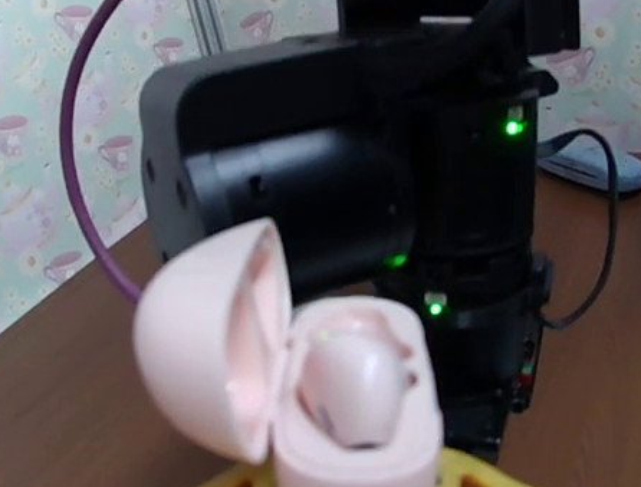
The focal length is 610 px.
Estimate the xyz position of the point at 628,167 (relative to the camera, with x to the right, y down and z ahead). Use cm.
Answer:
(32.8, -7.6, 58.1)

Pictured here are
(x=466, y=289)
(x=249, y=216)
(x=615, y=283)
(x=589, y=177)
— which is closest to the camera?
(x=249, y=216)

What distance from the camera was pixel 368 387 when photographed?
65 mm

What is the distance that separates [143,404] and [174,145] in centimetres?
41.4

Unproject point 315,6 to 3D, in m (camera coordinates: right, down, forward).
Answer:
(-0.009, -0.360, 0.878)

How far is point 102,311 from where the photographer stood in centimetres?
65.1

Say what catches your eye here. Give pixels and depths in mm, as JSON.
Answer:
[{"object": "pink charging case", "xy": [349, 456], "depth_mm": 62}]

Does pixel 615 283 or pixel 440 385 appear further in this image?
pixel 615 283

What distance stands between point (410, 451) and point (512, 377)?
160 mm

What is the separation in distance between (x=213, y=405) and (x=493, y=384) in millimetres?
163

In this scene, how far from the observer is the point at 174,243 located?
0.16 meters

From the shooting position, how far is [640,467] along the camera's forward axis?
1.029 feet

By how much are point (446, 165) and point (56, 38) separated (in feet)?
2.48

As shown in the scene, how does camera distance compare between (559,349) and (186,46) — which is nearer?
(559,349)

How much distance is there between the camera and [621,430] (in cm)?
34.4

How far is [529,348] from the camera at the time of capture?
0.22m

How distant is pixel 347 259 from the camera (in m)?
0.15

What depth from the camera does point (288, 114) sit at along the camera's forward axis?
0.473 ft
